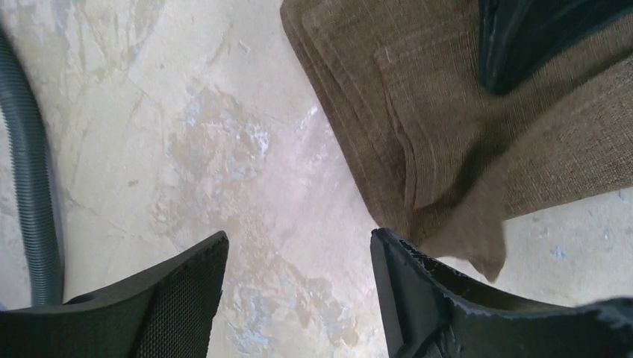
Left or right of the gripper: the brown woven cloth napkin at 385,52? Answer: Right
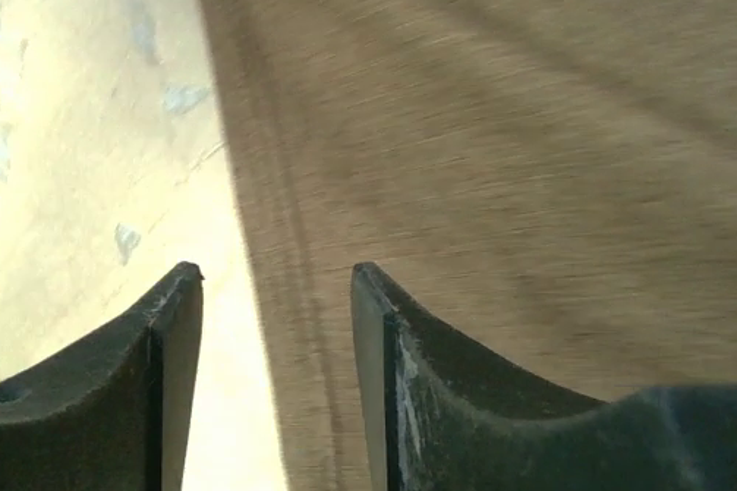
Left or right of the gripper: the cloth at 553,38? Answer: Right
